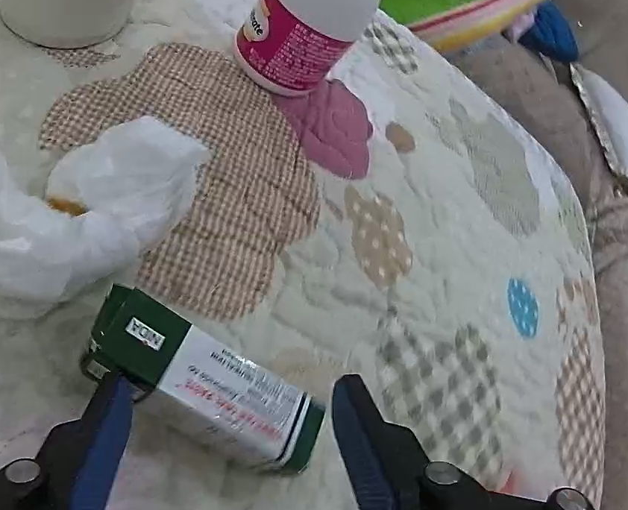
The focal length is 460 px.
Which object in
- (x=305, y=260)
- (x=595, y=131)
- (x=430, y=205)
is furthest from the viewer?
(x=595, y=131)

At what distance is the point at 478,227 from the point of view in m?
0.28

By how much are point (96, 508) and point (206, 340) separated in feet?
0.20

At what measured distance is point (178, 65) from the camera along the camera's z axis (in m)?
0.19

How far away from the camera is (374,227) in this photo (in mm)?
222

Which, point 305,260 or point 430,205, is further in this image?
point 430,205

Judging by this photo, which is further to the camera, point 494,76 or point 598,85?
point 598,85

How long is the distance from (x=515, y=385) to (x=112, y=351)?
0.23 m

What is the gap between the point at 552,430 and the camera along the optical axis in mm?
263

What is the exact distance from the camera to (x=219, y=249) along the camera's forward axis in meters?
0.17

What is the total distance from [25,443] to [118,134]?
9.6 centimetres

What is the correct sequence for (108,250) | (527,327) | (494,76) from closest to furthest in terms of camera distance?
(108,250) < (527,327) < (494,76)

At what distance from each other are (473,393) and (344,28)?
188 mm

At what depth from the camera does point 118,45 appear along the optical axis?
176 millimetres

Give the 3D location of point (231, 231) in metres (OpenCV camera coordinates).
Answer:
(-0.031, -0.009, 0.173)

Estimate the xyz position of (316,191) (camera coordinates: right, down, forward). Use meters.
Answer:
(0.002, -0.029, 0.208)

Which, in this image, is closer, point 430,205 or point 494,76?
point 430,205

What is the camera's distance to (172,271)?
153 millimetres

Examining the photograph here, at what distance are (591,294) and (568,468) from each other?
0.565 feet

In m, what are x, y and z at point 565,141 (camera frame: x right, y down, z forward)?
(0.598, -0.264, 0.939)

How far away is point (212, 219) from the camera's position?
0.17m

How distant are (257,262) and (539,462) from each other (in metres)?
0.22

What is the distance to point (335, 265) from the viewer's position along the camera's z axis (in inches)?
7.78
